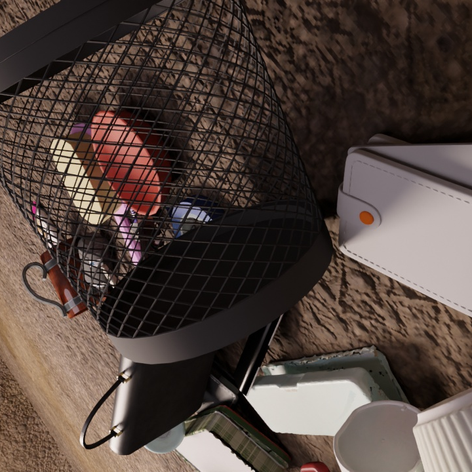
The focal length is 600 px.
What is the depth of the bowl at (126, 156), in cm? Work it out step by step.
Edges: (99, 111), (153, 215)
True size parallel to the image plane ≈ 12.6 cm
Size in pixels = sqrt((153 - 99)^2 + (215 - 111)^2) = 117 px
Depth = focal length * true size / size in pixels = 600 * 12.6 / 117 = 64.6 cm
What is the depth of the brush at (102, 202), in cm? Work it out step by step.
Edges: (68, 135), (134, 264)
True size parallel to the image plane ≈ 18.8 cm
Size in pixels = sqrt((134 - 68)^2 + (264 - 135)^2) = 145 px
Depth = focal length * true size / size in pixels = 600 * 18.8 / 145 = 77.8 cm
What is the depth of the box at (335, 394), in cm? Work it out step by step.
Edges: (252, 407), (398, 383)
True size parallel to the image plane ≈ 14.2 cm
Size in pixels = sqrt((398 - 252)^2 + (407 - 383)^2) = 148 px
Depth = focal length * true size / size in pixels = 600 * 14.2 / 148 = 57.6 cm
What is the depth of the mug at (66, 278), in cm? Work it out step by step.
Edges: (42, 252), (77, 316)
True size parallel to the image plane ≈ 11.8 cm
Size in pixels = sqrt((77 - 42)^2 + (316 - 252)^2) = 73 px
Depth = focal length * true size / size in pixels = 600 * 11.8 / 73 = 97.0 cm
